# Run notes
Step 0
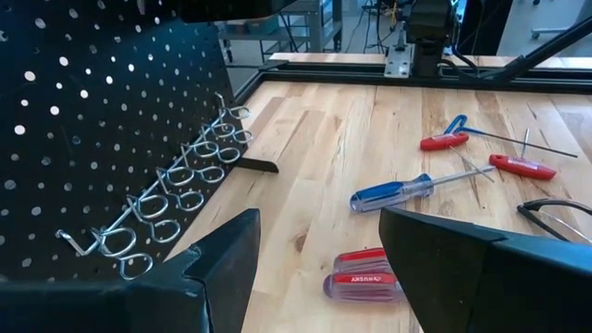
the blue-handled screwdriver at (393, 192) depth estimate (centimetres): 37.9
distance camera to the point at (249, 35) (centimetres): 235.6
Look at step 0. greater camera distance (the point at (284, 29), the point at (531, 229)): point at (284, 29)
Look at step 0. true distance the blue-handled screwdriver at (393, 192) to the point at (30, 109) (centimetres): 35.7
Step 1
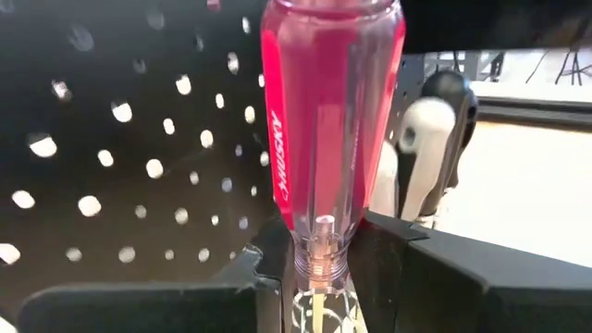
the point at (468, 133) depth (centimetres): 21.6
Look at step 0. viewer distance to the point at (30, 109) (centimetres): 19.9
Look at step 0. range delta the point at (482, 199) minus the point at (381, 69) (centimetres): -29.7
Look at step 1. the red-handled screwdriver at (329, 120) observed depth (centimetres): 5.9
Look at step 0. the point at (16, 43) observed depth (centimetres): 18.7
